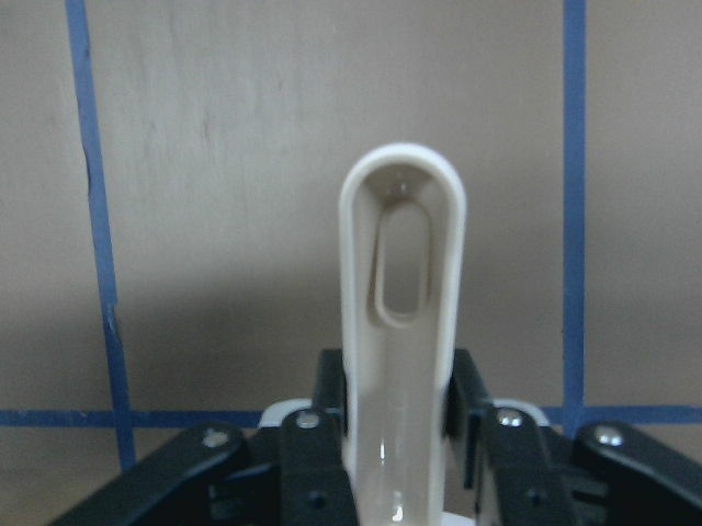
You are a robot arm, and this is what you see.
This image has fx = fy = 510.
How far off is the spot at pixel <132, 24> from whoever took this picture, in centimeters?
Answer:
26.3
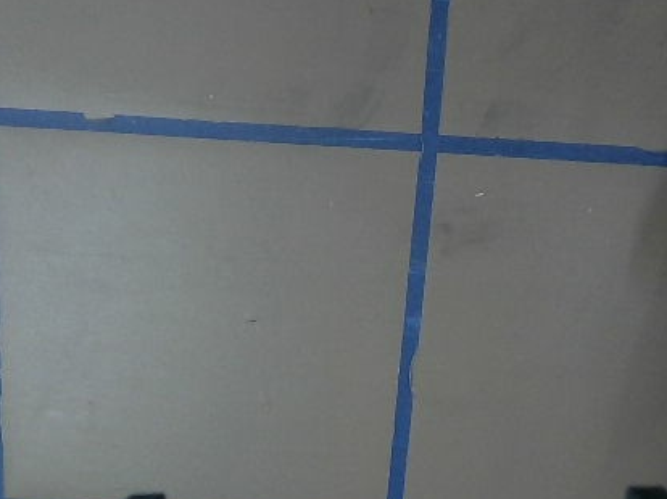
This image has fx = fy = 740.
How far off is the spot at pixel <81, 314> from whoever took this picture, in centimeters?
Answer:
43.7
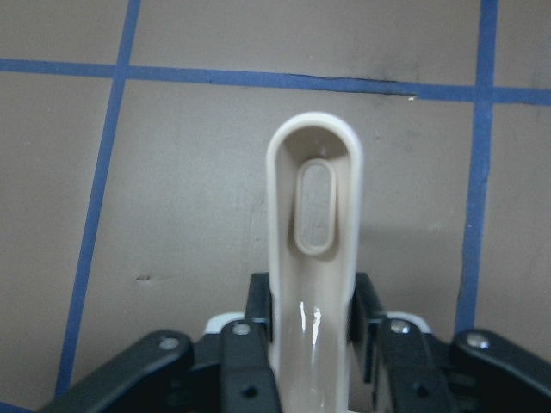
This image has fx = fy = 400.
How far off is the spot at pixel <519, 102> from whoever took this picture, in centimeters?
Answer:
23.5
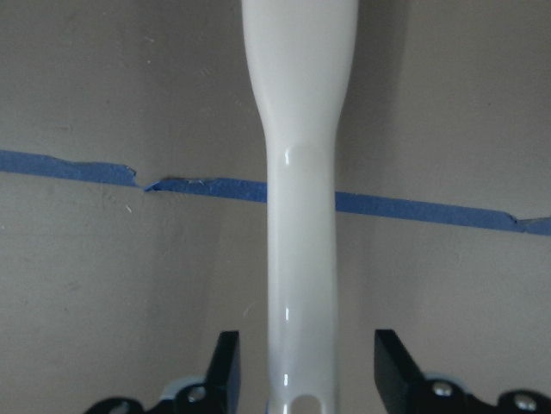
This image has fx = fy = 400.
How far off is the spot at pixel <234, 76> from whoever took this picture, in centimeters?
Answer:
18.0
